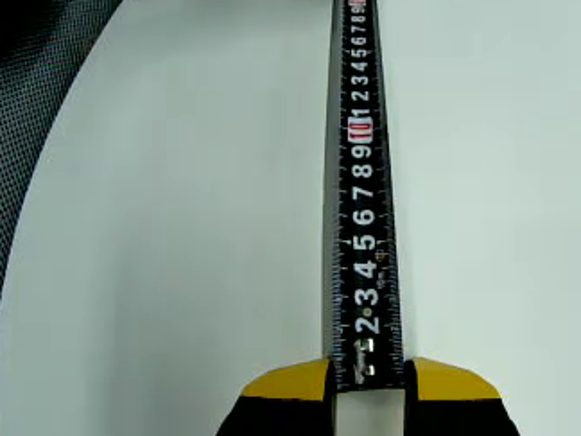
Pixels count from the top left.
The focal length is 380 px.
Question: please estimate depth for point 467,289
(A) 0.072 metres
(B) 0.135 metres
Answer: B

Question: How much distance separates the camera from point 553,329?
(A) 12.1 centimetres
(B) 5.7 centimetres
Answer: A

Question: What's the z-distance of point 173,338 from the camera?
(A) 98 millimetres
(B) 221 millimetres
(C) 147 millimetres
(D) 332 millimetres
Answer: C

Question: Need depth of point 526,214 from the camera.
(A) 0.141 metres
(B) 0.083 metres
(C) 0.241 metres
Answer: A

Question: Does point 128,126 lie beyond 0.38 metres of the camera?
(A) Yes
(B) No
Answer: B

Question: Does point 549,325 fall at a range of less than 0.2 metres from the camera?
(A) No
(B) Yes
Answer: B

